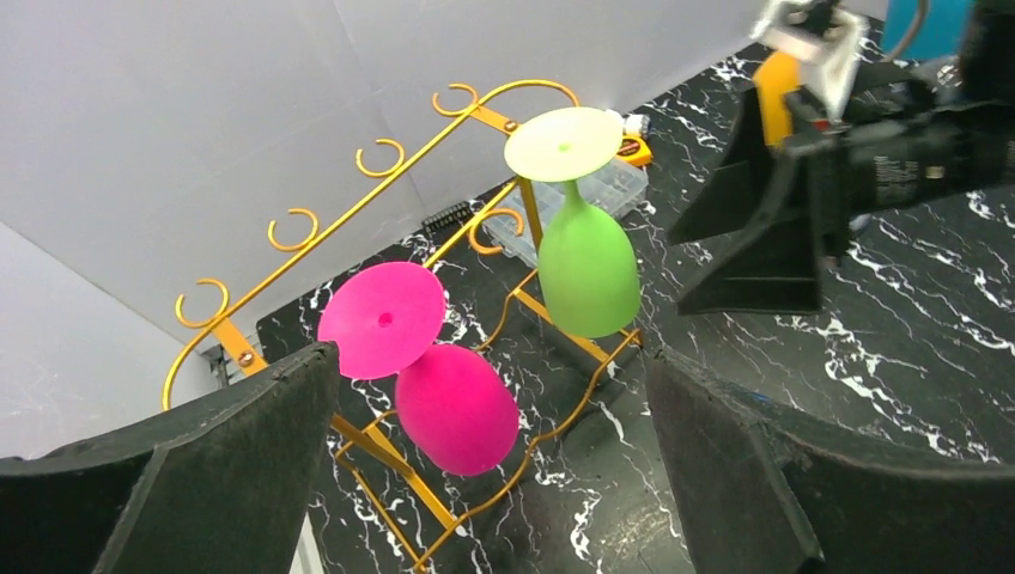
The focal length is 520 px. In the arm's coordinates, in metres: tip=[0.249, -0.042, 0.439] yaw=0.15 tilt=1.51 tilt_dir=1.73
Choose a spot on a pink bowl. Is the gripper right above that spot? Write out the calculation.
Pink bowl: at (456, 405)
Spot straight below the gripper: (591, 573)
Error right in the image ≈ -0.064 m
Error up in the image ≈ 0.067 m
Image right, in the arm's axes = (cos(yaw), sin(yaw)) = (cos(0.15), sin(0.15)) = (0.989, 0.149)
Image up, in the arm's axes = (-sin(yaw), cos(yaw)) = (-0.149, 0.989)
Move = error right * image right + error up * image up = -0.064 * (0.989, 0.149) + 0.067 * (-0.149, 0.989) = (-0.073, 0.057) m
Goal = tip + move = (0.249, -0.042) + (-0.073, 0.057) = (0.176, 0.015) m
Distance to move = sqrt((-0.073)^2 + 0.057^2) = 0.093 m
Lined up (within 0.02 m)? 0.093 >= 0.02, so no
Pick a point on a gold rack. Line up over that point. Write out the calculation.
Gold rack: at (453, 520)
Spot straight below the gripper: (591, 573)
Error right in the image ≈ -0.126 m
Error up in the image ≈ 0.044 m
Image right, in the arm's axes = (cos(yaw), sin(yaw)) = (cos(0.15), sin(0.15)) = (0.989, 0.149)
Image up, in the arm's axes = (-sin(yaw), cos(yaw)) = (-0.149, 0.989)
Move = error right * image right + error up * image up = -0.126 * (0.989, 0.149) + 0.044 * (-0.149, 0.989) = (-0.131, 0.025) m
Goal = tip + move = (0.249, -0.042) + (-0.131, 0.025) = (0.118, -0.017) m
Distance to move = sqrt((-0.131)^2 + 0.025^2) = 0.133 m
Lined up before the move (within 0.02 m)? 0.133 >= 0.02, so no
